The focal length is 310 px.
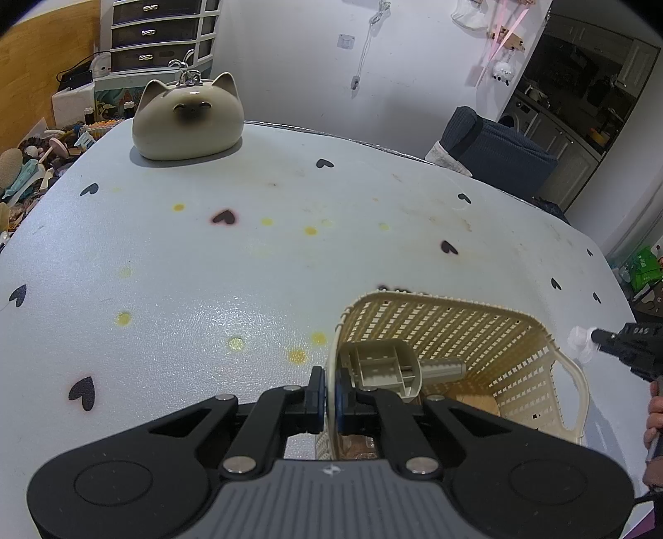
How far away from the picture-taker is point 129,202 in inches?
12.34

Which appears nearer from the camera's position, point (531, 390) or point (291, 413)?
point (291, 413)

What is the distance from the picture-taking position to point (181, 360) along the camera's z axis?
22.9cm

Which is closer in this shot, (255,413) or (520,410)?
(255,413)

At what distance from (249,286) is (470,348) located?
207 millimetres

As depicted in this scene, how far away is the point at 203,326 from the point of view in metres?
0.252

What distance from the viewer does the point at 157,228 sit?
0.301m

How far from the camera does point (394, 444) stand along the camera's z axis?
66mm

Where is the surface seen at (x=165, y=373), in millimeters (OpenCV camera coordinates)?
(-132, 56, 219)

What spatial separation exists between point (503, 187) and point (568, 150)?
167.7 centimetres

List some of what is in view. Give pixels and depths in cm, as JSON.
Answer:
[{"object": "white table cover", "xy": [248, 248], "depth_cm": 31.3}, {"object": "metal cylinder", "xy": [441, 368], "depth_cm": 22.1}, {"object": "dark blue chair", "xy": [492, 149], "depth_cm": 67.5}, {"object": "cat-shaped ceramic jar", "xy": [189, 120], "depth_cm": 33.4}, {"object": "cream plastic basket", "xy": [456, 331], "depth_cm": 22.0}]

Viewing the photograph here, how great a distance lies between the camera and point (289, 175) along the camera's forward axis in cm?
40.8

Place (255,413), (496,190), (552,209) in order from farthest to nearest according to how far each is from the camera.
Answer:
(552,209), (496,190), (255,413)

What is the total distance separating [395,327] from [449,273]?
19.4cm

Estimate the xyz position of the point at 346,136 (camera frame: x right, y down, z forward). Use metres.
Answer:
(0.067, -0.667, 1.107)

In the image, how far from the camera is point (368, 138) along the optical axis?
1110 mm

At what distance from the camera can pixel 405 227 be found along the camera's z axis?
39.8cm

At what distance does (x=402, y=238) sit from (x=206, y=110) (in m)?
0.321
